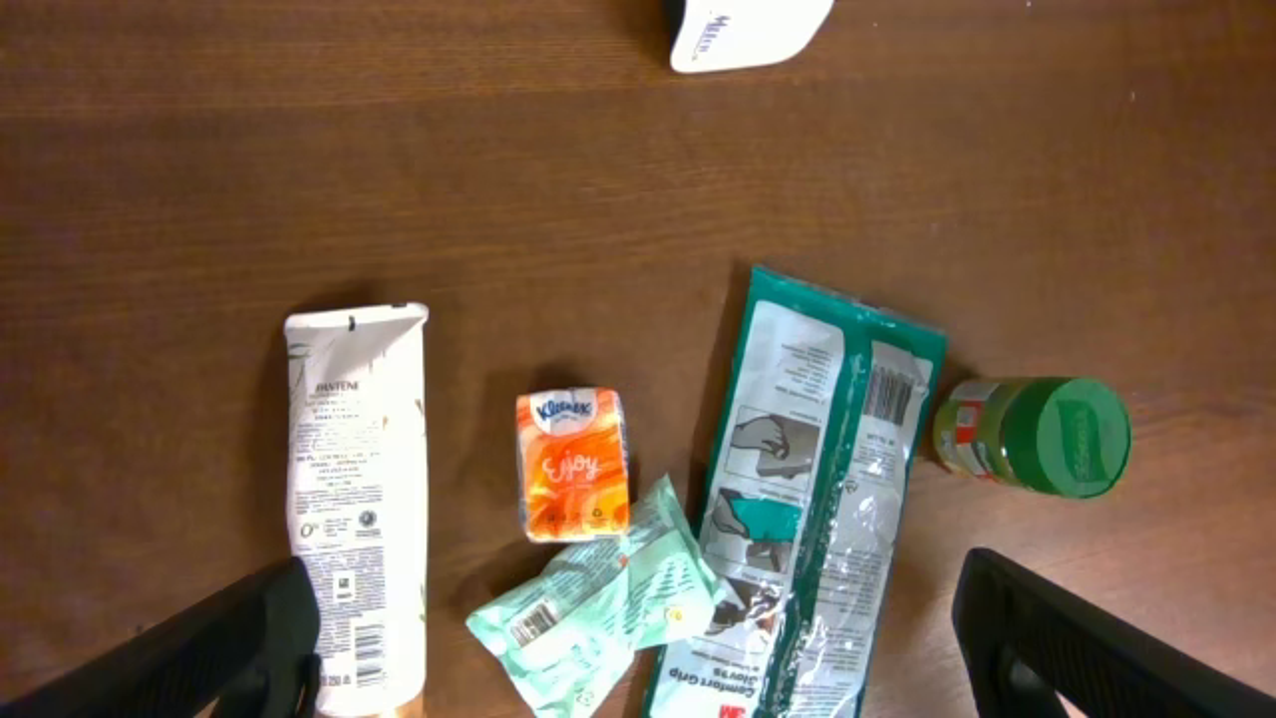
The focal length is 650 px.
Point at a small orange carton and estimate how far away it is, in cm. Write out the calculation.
Position in the image: (573, 451)
Opposite edges: (569, 389), (576, 539)
Span in pixels = sqrt((576 - 569)^2 + (539 - 389)^2) = 150 px
Actual span ≈ 7.5 cm
Depth = focal length * actual span / span in pixels = 650 * 7.5 / 150 = 32.5 cm
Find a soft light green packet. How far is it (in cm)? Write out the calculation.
Position in the image: (619, 599)
Opposite edges: (510, 679), (697, 545)
Span in pixels = sqrt((697 - 510)^2 + (679 - 545)^2) = 230 px
Actual span ≈ 11.8 cm
Depth = focal length * actual span / span in pixels = 650 * 11.8 / 230 = 33.3 cm
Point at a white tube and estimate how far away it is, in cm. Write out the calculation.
Position in the image: (355, 348)
Opposite edges: (288, 509), (427, 509)
Span in pixels = 427 - 288 = 139 px
Actual span ≈ 6.1 cm
Depth = focal length * actual span / span in pixels = 650 * 6.1 / 139 = 28.5 cm
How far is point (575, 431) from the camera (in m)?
0.334
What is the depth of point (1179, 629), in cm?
46.9
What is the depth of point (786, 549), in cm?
37.1
